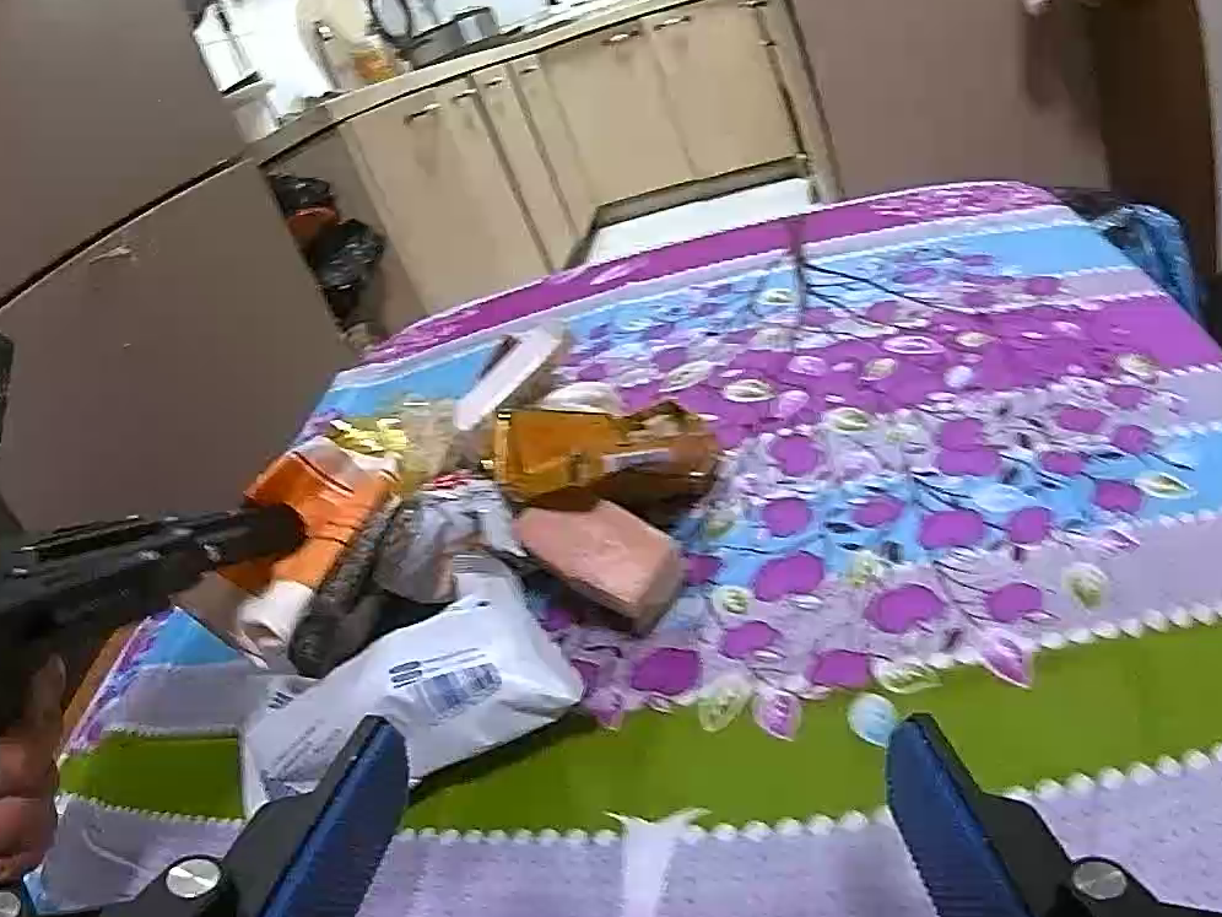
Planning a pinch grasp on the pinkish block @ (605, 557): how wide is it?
~3.4 centimetres
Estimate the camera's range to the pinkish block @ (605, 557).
~24.5 centimetres
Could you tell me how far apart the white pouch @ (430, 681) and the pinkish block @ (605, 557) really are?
~6.9 centimetres
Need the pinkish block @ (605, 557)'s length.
~5.8 centimetres
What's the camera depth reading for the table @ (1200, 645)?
~17.5 centimetres
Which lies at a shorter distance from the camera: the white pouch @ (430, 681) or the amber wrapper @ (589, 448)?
The white pouch
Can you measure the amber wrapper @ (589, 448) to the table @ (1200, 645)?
~21.2 centimetres
